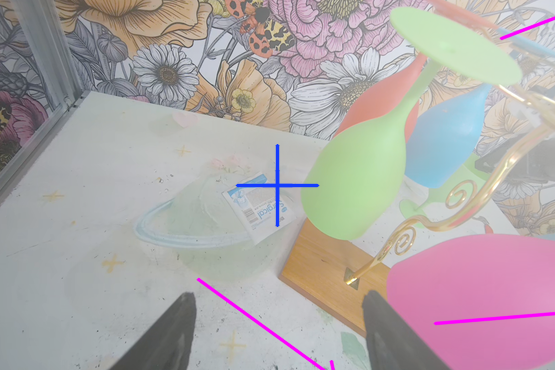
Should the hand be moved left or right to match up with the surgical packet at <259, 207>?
left

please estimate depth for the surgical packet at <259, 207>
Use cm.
42.1

